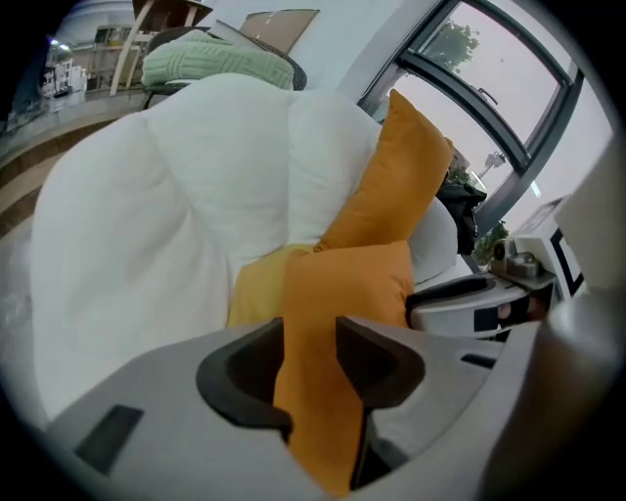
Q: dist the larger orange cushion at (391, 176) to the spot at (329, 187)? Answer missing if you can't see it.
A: 0.128 m
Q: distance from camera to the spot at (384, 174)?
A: 0.229 m
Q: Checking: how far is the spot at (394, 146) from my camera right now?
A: 0.210 m
